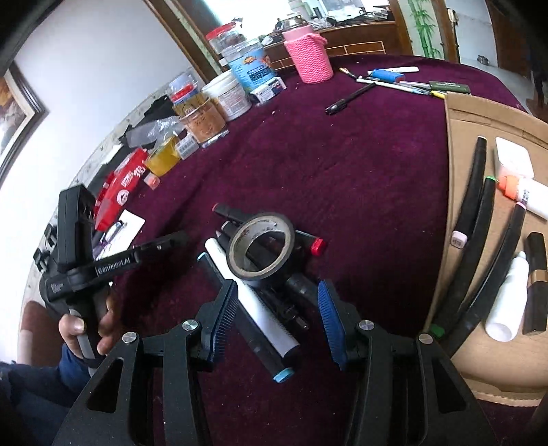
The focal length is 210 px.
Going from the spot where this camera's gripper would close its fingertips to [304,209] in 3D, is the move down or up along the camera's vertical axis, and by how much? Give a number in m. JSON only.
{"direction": "up", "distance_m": 0.058}

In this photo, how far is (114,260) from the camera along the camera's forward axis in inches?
5.67

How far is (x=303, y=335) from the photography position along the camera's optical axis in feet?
0.45

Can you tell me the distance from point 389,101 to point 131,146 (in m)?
1.35

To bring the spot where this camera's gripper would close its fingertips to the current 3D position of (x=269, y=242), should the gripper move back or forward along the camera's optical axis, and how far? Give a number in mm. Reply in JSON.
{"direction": "forward", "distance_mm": 50}

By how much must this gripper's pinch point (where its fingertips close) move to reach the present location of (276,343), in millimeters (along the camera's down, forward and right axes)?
(38, -1, 0)

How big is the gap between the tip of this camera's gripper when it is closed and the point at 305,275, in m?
0.04

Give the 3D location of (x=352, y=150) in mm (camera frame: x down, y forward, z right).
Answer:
(-94, 219, 89)

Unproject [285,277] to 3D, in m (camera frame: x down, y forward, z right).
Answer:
(0.032, 0.148, 0.007)

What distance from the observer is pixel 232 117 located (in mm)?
429

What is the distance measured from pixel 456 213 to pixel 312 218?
0.13 metres

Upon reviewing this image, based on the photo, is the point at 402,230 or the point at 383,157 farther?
the point at 383,157

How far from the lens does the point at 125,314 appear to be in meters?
0.23

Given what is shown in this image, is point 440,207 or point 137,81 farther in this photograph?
point 137,81

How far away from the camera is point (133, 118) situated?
1142 mm

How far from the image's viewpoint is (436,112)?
194 mm

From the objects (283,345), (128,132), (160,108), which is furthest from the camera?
(160,108)

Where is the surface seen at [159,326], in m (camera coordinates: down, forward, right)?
(0.107, 0.196, -0.132)

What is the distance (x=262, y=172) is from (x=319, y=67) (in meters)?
0.31

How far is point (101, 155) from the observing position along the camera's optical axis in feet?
3.37

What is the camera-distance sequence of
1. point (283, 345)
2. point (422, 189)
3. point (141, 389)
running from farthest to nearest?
point (422, 189), point (283, 345), point (141, 389)

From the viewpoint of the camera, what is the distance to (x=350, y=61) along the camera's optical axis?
15.68 inches

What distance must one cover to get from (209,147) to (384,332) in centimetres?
43.3

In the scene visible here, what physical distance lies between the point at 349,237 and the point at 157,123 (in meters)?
1.35

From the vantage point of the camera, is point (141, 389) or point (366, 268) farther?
point (366, 268)

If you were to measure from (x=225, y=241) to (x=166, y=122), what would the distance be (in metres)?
1.24

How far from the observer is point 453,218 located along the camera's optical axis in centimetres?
12.3
